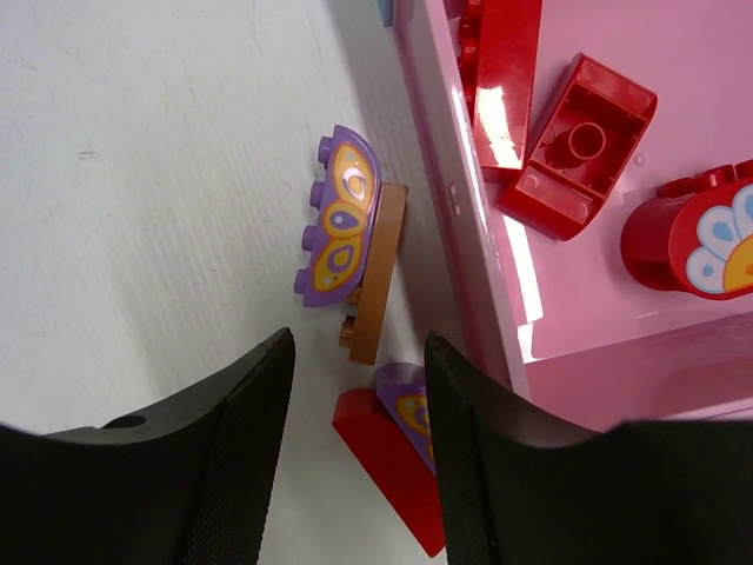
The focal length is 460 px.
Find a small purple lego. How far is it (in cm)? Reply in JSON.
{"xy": [346, 197], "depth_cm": 15.3}
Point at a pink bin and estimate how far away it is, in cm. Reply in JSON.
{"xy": [605, 350], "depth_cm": 18.3}
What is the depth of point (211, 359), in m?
0.190
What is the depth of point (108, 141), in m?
0.182
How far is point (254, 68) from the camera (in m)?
0.179
